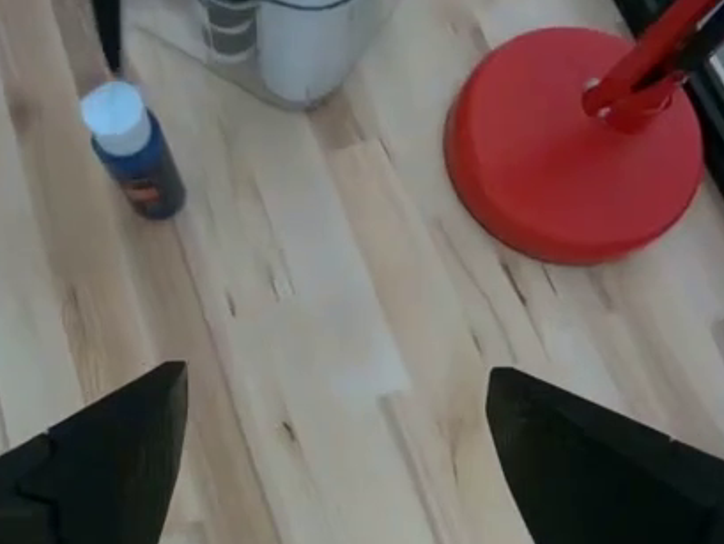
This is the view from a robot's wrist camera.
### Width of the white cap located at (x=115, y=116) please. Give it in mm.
Approx. 25 mm.

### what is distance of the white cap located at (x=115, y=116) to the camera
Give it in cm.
Approx. 25.0 cm.

